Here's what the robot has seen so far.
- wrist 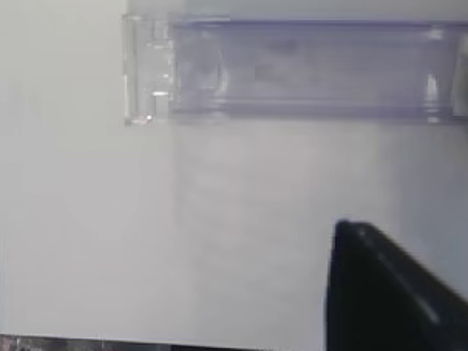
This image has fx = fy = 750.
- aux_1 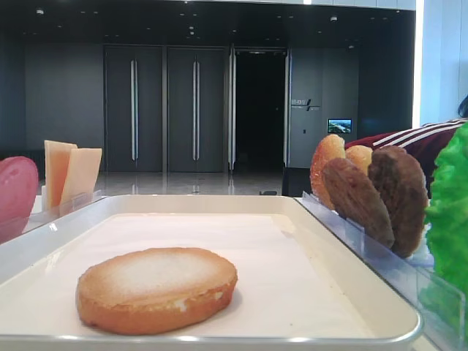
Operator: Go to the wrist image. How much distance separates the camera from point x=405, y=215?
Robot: It's about 0.28 metres away.
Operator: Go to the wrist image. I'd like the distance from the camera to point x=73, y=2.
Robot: Looks like 0.25 metres.
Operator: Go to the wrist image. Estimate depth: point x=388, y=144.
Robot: Roughly 0.27 metres from the viewpoint.
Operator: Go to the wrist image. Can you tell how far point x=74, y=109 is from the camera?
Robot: Its depth is about 0.26 metres.
